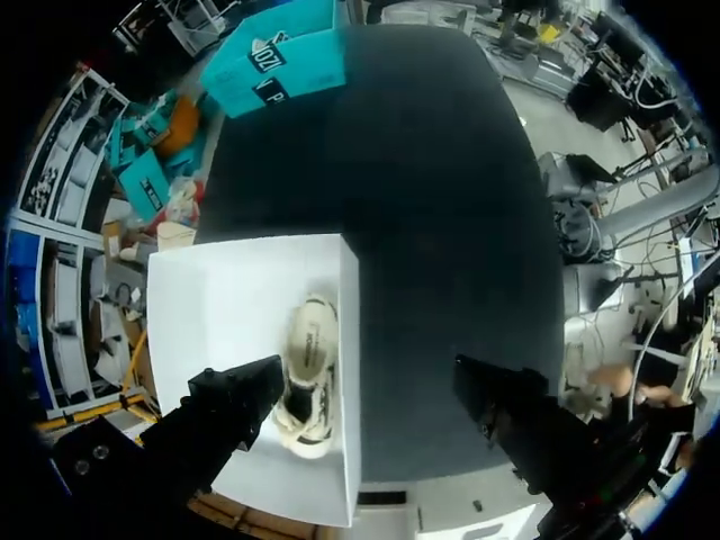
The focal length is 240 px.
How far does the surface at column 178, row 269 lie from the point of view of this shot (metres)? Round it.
~0.30 m
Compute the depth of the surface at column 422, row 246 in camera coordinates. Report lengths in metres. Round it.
~0.35 m
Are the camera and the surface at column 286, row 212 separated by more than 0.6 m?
no
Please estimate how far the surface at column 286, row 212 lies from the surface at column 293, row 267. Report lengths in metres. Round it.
~0.10 m
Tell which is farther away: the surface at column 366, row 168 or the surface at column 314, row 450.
the surface at column 366, row 168
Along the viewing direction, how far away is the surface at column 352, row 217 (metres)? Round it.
~0.36 m
